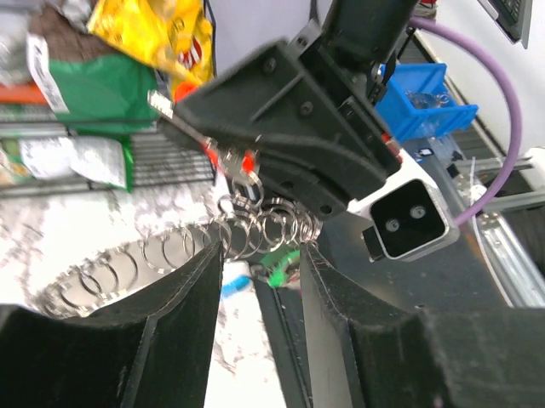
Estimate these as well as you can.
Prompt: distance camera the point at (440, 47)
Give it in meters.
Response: 2.447 meters

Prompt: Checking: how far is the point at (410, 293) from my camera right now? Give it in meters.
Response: 0.622 meters

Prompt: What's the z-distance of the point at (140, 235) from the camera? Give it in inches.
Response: 21.7 inches

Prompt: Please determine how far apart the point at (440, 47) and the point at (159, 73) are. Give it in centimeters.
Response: 262.0 centimeters

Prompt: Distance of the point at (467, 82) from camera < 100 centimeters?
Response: No

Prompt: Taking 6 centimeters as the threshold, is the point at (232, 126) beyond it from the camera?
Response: Yes

